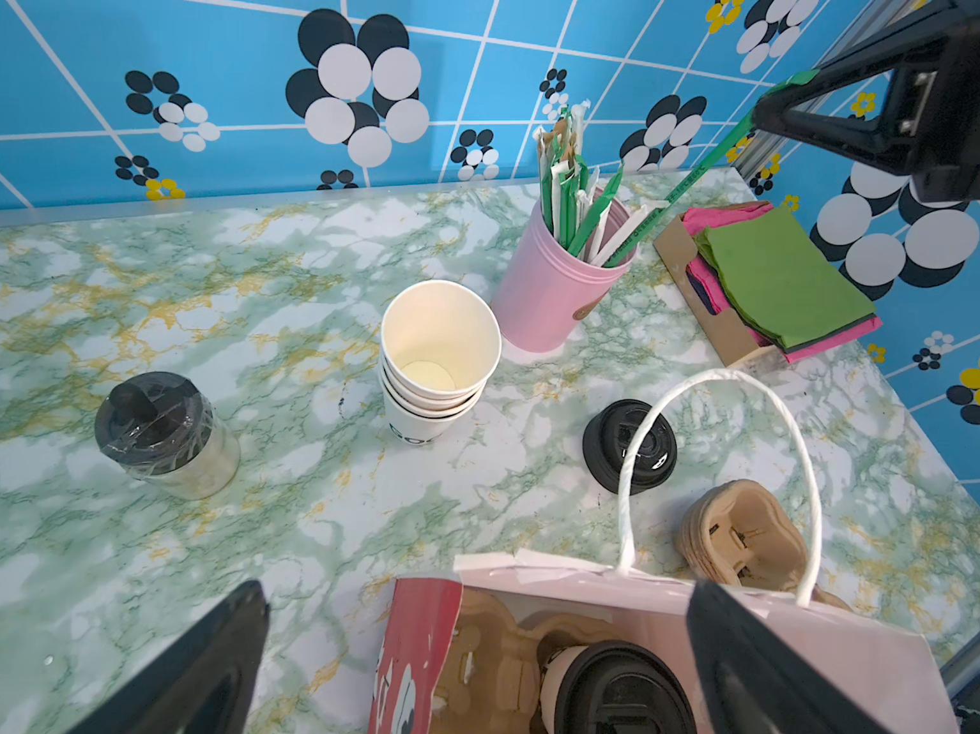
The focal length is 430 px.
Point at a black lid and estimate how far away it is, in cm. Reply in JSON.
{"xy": [625, 719], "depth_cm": 25.6}
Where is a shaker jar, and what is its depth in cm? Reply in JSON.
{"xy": [161, 432], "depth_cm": 28.3}
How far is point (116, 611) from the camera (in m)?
0.325
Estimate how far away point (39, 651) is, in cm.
30.5
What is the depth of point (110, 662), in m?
0.312
